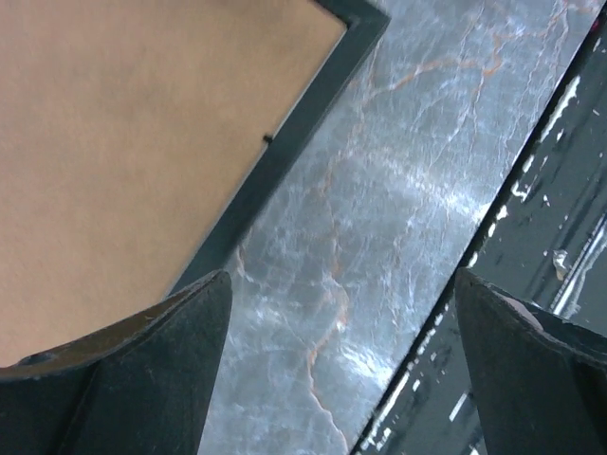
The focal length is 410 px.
<question>please estimate depth for the backing board at (82, 141)
[cm]</question>
<answer>Depth: 22.8 cm.</answer>
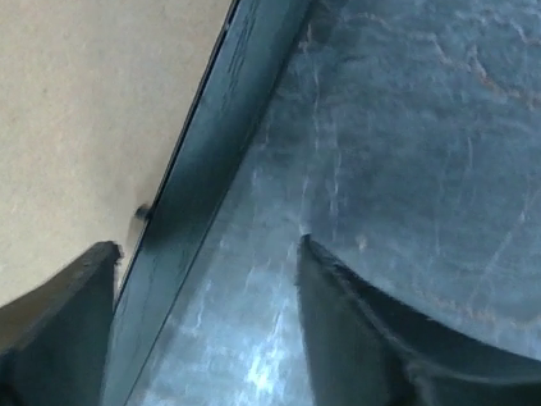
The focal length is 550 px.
<question>please estimate depth for the point at (324, 341)
[cm]</question>
<answer>Depth: 11.6 cm.</answer>
